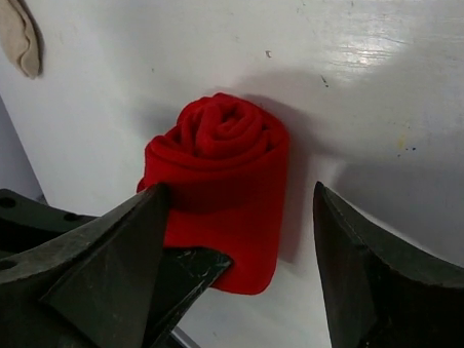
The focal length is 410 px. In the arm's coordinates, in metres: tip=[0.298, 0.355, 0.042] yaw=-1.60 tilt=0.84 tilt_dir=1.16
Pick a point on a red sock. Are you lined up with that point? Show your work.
Red sock: pixel (221, 161)
Going straight down, the gripper lands at: (238, 194)
Gap right in the image ≈ -0.007 m
Gap up in the image ≈ 0.012 m
Image right, in the arm's axes = (cos(yaw), sin(yaw)) = (cos(-1.60), sin(-1.60)) = (-0.029, -1.000)
Image up, in the arm's axes = (-sin(yaw), cos(yaw)) = (1.000, -0.029)
Move = gap right × image right + gap up × image up = -0.007 × (-0.029, -1.000) + 0.012 × (1.000, -0.029) = (0.012, 0.007) m
New position = tip + move = (0.298, 0.355) + (0.012, 0.007) = (0.310, 0.362) m
Distance to move = √(0.012² + 0.007²) = 0.014 m
Lined up (within 0.02 m)? 0.014 < 0.02, so yes
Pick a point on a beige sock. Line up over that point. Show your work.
Beige sock: pixel (2, 15)
Going straight down, the gripper lands at: (238, 194)
Gap right in the image ≈ -0.300 m
Gap up in the image ≈ 0.003 m
Image right, in the arm's axes = (cos(yaw), sin(yaw)) = (cos(-1.60), sin(-1.60)) = (-0.029, -1.000)
Image up, in the arm's axes = (-sin(yaw), cos(yaw)) = (1.000, -0.029)
Move = gap right × image right + gap up × image up = -0.300 × (-0.029, -1.000) + 0.003 × (1.000, -0.029) = (0.012, 0.300) m
New position = tip + move = (0.298, 0.355) + (0.012, 0.300) = (0.310, 0.655) m
Distance to move = √(0.012² + 0.300²) = 0.300 m
Lined up already (within 0.02 m)? 0.300 ≥ 0.02, so no
